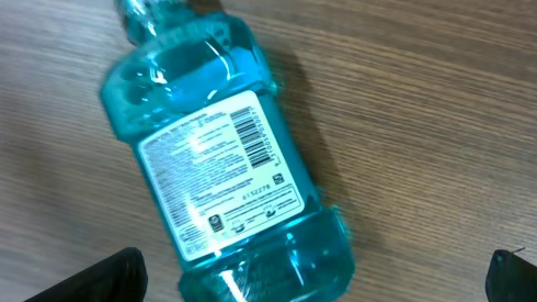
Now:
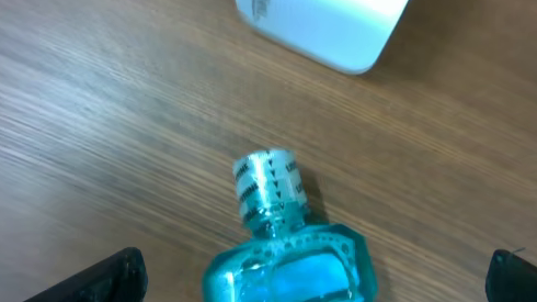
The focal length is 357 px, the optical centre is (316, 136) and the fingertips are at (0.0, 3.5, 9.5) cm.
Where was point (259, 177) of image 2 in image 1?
out of view
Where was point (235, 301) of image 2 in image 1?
[124, 103]
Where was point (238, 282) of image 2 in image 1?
[122, 85]
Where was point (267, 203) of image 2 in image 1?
[134, 6]
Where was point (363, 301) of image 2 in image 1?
[252, 83]
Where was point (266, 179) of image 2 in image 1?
out of view
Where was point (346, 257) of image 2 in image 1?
[222, 40]
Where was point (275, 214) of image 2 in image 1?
[145, 16]
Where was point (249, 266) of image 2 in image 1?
[133, 72]
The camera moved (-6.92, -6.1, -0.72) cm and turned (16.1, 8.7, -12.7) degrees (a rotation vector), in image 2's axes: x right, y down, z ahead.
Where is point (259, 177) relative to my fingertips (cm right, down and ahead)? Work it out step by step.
Match in image 1: out of view, so can't triangulate
Depth ≈ 16.1 cm
Right of the camera = (x - centre x) × depth / focal length = (259 - 316) × 16.1 / 357 = -2.6 cm
Down from the camera = (y - centre y) × depth / focal length = (177 - 136) × 16.1 / 357 = 1.8 cm
From the fingertips = (right, down, depth) - fingertips = (-2.6, 1.8, 16.1) - (0.0, 3.5, 9.5) = (-2.6, -1.7, 6.6) cm
Would closing now pinch that exact spot? no
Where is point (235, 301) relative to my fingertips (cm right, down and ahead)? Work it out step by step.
Match in image 1: (124, 103)
Lens distortion: small
With the camera's turn undone = (124, 103) rotated by (-16.1, -8.7, 12.7) degrees = (50, 153)
Parallax in x = 50 - 235 = -185 px
Pixels from centre = 50 - 316 = -266 px
Depth = (focal length × move right - pixels from centre × move ahead) / parallax = (357 × (-6.92) - (-266) × (-0.72)) / (-185) = (-2470.44 - 191.52) / (-185) = -2661.96 / (-185) = 14.4 cm
Right of the camera = (x - centre x) × depth / focal length = (235 - 316) × 14.4 / 357 = -3.3 cm
Down from the camera = (y - centre y) × depth / focal length = (301 - 136) × 14.4 / 357 = 6.7 cm
From the fingertips = (right, down, depth) - fingertips = (-3.3, 6.7, 14.4) - (0.0, 3.5, 9.5) = (-3.3, 3.2, 4.9) cm
Would closing now pinch that exact spot? no
